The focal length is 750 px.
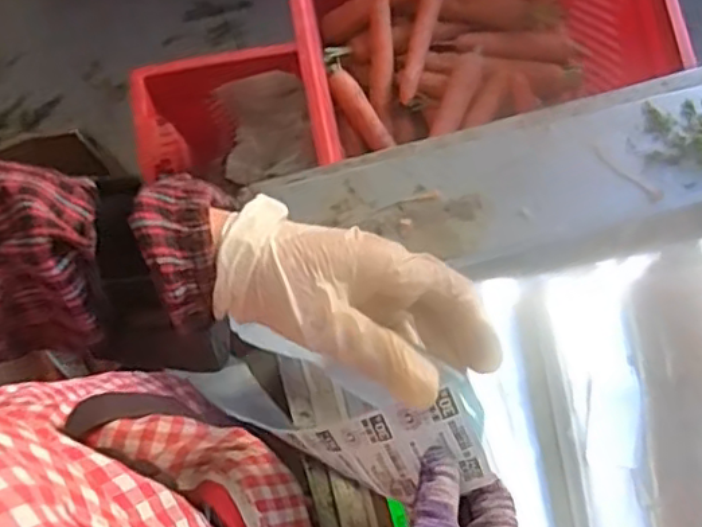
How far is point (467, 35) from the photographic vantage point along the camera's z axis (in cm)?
103.6

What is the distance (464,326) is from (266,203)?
11.4 cm

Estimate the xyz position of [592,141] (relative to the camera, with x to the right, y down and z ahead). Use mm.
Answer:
(200, -99, 620)

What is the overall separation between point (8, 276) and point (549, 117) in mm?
458

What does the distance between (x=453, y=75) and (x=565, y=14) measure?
7.87 inches

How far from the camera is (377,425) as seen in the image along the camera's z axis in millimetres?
415

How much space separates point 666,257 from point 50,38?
1535 millimetres

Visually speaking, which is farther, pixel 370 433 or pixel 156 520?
pixel 370 433

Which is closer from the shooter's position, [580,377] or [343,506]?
[580,377]

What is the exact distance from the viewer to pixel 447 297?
0.367 meters

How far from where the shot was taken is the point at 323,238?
0.360m

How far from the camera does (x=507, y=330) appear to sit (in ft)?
1.585

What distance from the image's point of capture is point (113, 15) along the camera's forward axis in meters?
1.634

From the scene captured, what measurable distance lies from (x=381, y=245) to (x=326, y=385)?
235 mm

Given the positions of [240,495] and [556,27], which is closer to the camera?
[240,495]

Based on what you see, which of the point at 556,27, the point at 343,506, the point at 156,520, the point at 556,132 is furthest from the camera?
the point at 556,27

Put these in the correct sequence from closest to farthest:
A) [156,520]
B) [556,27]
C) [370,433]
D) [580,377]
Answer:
[156,520] → [370,433] → [580,377] → [556,27]

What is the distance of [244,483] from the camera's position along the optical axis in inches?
17.10

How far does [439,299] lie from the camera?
367mm

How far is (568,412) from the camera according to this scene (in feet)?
1.498

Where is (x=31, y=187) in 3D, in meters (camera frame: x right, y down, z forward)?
(-0.138, -0.032, 0.342)

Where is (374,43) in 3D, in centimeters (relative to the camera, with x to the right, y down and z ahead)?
(3.3, -28.2, 101.1)

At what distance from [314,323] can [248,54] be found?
3.123 feet
